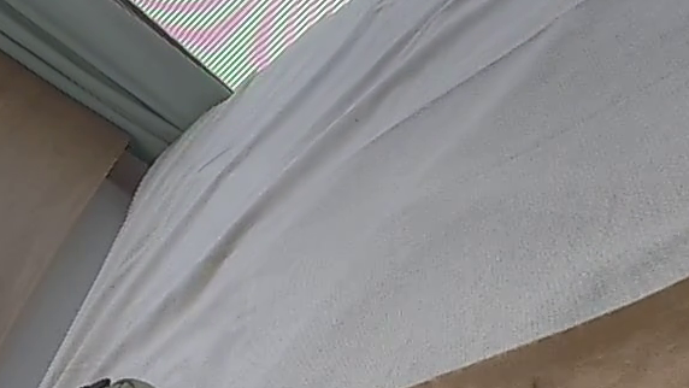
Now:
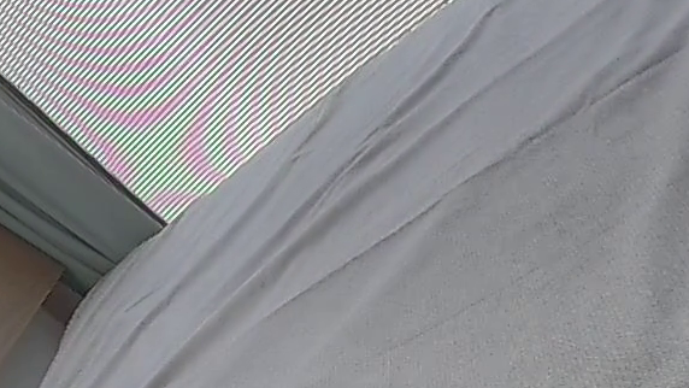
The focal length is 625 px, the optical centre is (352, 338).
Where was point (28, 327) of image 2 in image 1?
[94, 197]
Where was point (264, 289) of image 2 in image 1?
[357, 126]
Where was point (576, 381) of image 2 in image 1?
out of view
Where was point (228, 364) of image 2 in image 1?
[321, 197]
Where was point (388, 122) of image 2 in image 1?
out of view
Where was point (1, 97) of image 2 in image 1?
out of view
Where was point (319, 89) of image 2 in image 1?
out of view
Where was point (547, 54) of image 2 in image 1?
out of view
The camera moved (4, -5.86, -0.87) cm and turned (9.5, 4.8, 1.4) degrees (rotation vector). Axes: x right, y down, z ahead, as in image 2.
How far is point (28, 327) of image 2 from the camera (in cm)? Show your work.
Same point in image 1: (94, 197)
Lens distortion: too large to triangulate
Estimated depth ≈ 131.3 cm
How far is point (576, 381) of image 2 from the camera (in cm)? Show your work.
Same point in image 1: out of view, so can't triangulate
Estimated depth ≈ 29.4 cm
